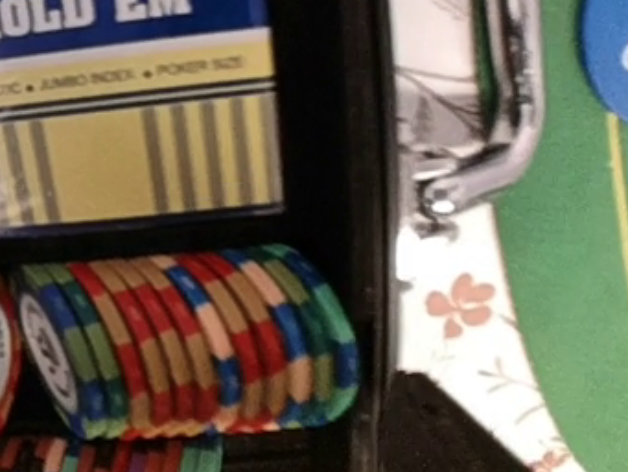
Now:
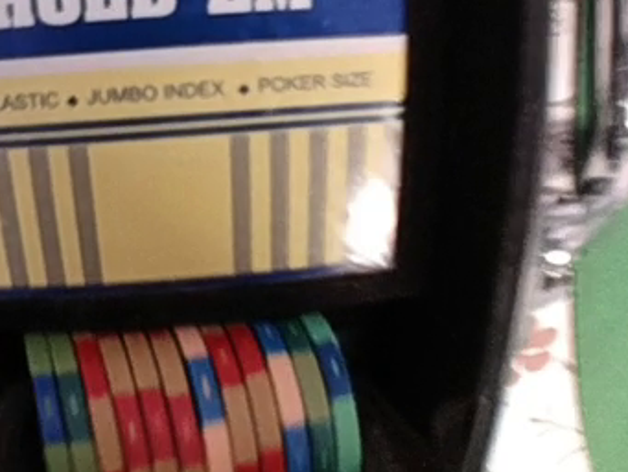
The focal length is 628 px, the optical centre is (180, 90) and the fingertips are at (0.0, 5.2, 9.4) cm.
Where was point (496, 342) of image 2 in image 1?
[362, 267]
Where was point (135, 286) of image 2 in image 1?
[85, 225]
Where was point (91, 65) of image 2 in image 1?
[40, 62]
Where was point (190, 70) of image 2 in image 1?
[108, 62]
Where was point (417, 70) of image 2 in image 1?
[281, 54]
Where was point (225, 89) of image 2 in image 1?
[134, 74]
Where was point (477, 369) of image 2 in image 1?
[352, 290]
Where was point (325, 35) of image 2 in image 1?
[203, 32]
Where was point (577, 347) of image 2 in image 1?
[514, 302]
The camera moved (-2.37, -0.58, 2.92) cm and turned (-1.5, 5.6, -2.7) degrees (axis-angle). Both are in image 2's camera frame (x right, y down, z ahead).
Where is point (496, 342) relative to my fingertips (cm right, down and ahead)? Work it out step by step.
Match in image 1: (362, 267)
Lens distortion: too large to triangulate
Depth ≈ 7.4 cm
Right of the camera ≈ 4.3 cm
Down from the camera ≈ 3.4 cm
From the fingertips = (right, down, depth) - fingertips = (4.3, 3.4, 7.4) - (0.0, 5.2, 9.4) = (4.3, -1.8, -2.0) cm
If I closed now, would that point be between the fingertips? no
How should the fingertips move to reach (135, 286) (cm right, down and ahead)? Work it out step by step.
Match in image 1: (85, 225)
Lens distortion: small
Corrected for the turn = (85, 225) rotated by (1.5, -5.6, 2.7) degrees = (16, 204)
Disparity in x = 16 - 135 = -119 px
Pixels from centre = 16 - 180 = -164 px
Depth = (focal length · move right - pixels from centre · move ahead) / disparity = (628 · (-2.37) - (-164) · 2.92) / (-119) = (-1488.36 - (-478.88)) / (-119) = -1009.48 / (-119) = 8.5 cm
Right of the camera = (x - centre x) · depth / focal length = (135 - 180) · 8.5 / 628 = -0.6 cm
Down from the camera = (y - centre y) · depth / focal length = (286 - 90) · 8.5 / 628 = 2.7 cm
From the fingertips = (right, down, depth) - fingertips = (-0.6, 2.7, 8.5) - (0.0, 5.2, 9.4) = (-0.6, -2.5, -0.9) cm
If I closed now, would that point be between the fingertips? no
